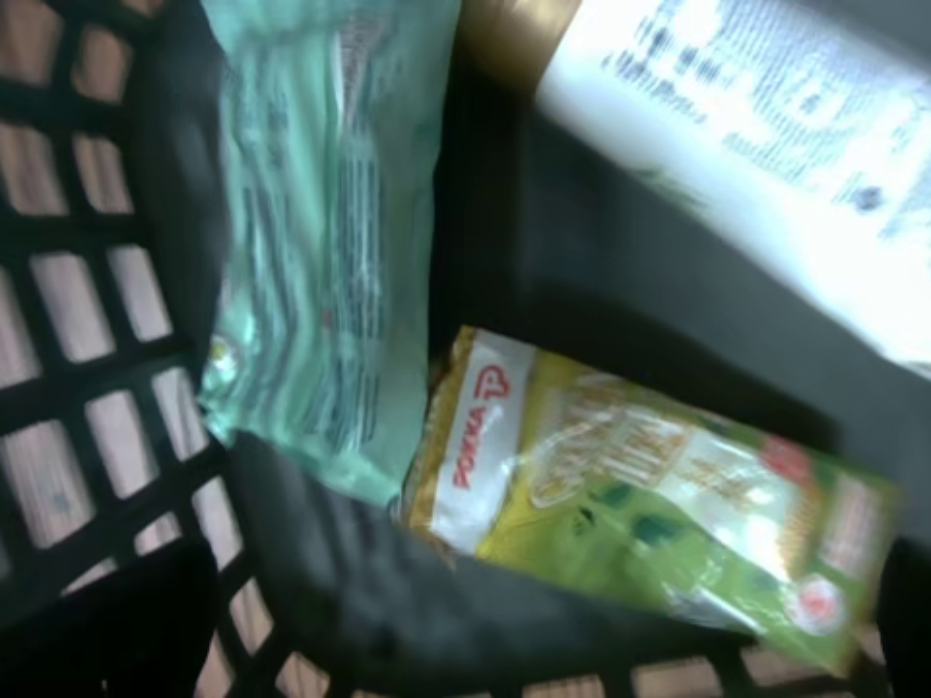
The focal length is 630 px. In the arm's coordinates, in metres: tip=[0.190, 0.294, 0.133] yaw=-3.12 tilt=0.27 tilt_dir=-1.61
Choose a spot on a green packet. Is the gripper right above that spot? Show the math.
Green packet: pixel (584, 481)
Where the gripper would land: (529, 436)
Error right in the picture ≈ 0.014 m
Error up in the picture ≈ -0.013 m
Picture right, in the arm's axes = (cos(yaw), sin(yaw)) = (cos(-3.12), sin(-3.12)) = (-1.000, -0.022)
Picture up, in the arm's axes = (-sin(yaw), cos(yaw)) = (0.022, -1.000)
Move = error right × picture right + error up × picture up = 0.014 × (-1.000, -0.022) + (-0.013) × (0.022, -1.000) = (-0.014, 0.013) m
Goal = tip + move = (0.190, 0.294) + (-0.014, 0.013) = (0.176, 0.307) m
Length of the move = √((-0.014)² + 0.013²) = 0.019 m
Lined up (within 0.02 m)? 0.019 < 0.02, so yes
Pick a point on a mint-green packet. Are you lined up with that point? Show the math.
Mint-green packet: pixel (334, 61)
Where the gripper would land: (529, 436)
Error right in the picture ≈ -0.046 m
Error up in the picture ≈ 0.089 m
Picture right, in the arm's axes = (cos(yaw), sin(yaw)) = (cos(-3.12), sin(-3.12)) = (-1.000, -0.022)
Picture up, in the arm's axes = (-sin(yaw), cos(yaw)) = (0.022, -1.000)
Move = error right × picture right + error up × picture up = -0.046 × (-1.000, -0.022) + 0.089 × (0.022, -1.000) = (0.048, -0.088) m
Goal = tip + move = (0.190, 0.294) + (0.048, -0.088) = (0.238, 0.206) m
Length of the move = √(0.048² + (-0.088)²) = 0.100 m
Lined up (within 0.02 m)? 0.100 ≥ 0.02, so no
